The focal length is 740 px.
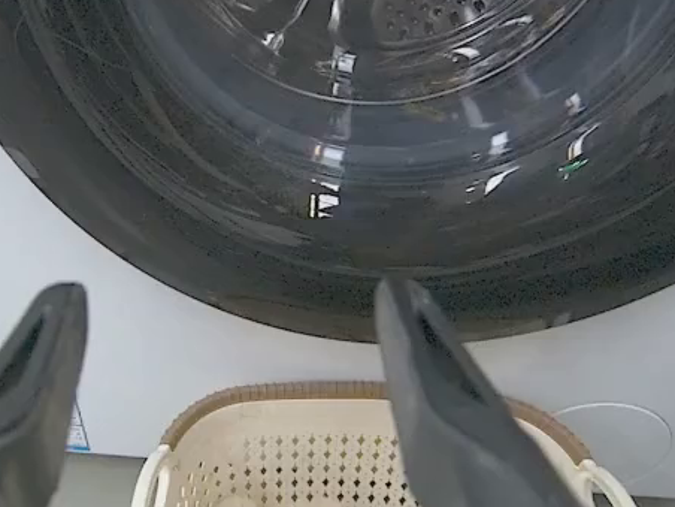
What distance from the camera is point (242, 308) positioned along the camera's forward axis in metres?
0.46

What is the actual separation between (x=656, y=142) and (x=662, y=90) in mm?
27

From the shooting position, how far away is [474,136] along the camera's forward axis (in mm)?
455

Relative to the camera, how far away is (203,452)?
53.3 cm

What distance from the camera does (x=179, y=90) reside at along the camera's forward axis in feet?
1.41

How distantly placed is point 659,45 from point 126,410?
460mm

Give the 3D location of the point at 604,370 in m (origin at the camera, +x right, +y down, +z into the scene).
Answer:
(0.187, 0.084, 0.544)

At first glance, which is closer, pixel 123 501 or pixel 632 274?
pixel 632 274

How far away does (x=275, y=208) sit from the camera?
17.06 inches

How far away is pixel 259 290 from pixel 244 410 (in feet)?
0.44

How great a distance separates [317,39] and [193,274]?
0.16 m

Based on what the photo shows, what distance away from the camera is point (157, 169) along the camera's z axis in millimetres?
416

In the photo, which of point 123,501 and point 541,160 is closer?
point 541,160

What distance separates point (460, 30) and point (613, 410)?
311 millimetres

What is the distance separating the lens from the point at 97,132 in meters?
0.40

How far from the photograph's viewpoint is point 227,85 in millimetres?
448

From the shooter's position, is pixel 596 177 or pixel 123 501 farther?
pixel 123 501

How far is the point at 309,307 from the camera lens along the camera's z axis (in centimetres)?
45.2

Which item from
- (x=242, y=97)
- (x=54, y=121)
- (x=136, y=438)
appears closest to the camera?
(x=54, y=121)

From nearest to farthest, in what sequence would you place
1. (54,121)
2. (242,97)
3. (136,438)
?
(54,121) → (242,97) → (136,438)

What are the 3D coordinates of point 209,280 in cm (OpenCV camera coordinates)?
(-8.0, 1.7, 44.7)

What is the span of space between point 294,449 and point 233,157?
0.820 feet

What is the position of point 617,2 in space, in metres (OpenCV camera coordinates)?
(0.151, -0.136, 0.417)
